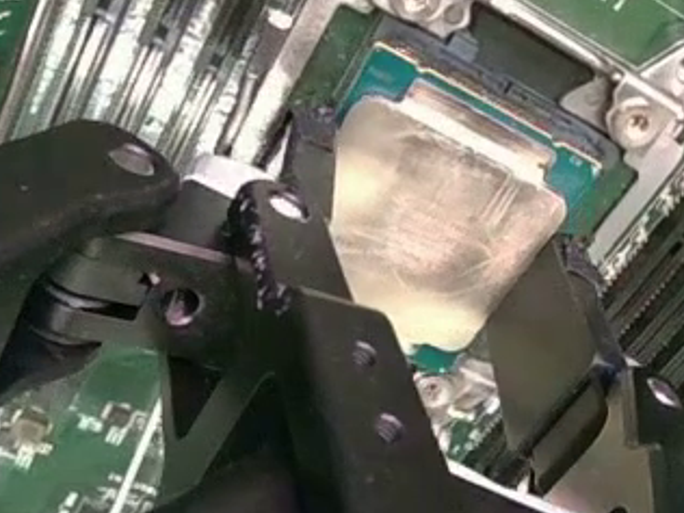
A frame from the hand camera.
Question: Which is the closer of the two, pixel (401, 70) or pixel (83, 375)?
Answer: Pixel (401, 70).

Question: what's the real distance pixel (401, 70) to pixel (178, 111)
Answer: ~4.2 centimetres.

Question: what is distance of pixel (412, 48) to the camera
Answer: ~14.5 centimetres.

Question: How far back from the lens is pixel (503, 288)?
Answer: ~15.5 centimetres.

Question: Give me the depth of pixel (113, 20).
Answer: ~14.8 centimetres.

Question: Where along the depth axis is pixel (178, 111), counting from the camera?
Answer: ~15.7 centimetres.

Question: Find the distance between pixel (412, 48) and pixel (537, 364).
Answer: ~5.7 centimetres.

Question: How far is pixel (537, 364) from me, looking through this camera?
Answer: ~13.8 centimetres.

